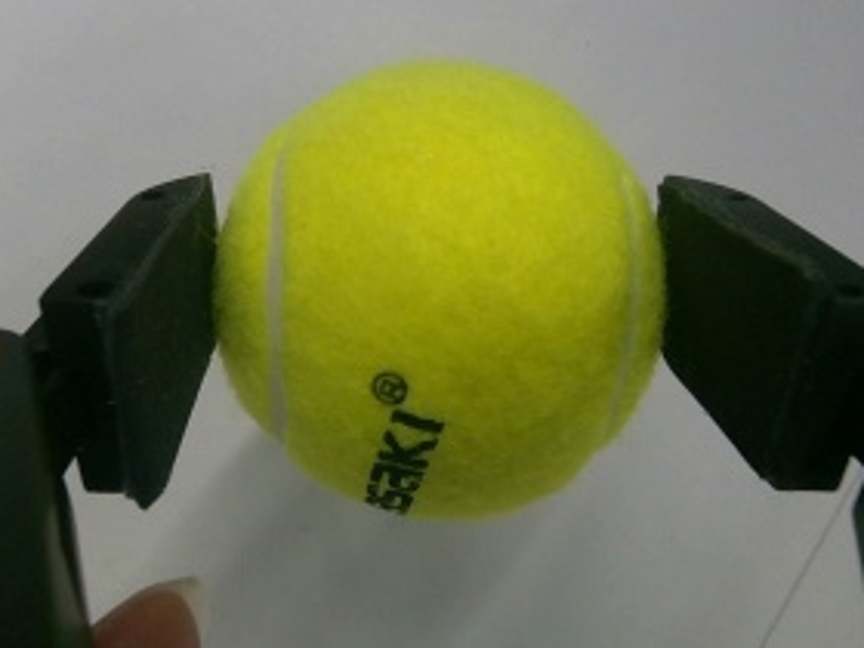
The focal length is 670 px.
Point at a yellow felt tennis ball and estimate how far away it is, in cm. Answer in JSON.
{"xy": [439, 276], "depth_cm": 8.3}
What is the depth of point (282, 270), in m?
0.090
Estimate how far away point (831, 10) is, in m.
0.242
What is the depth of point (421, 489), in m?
0.095
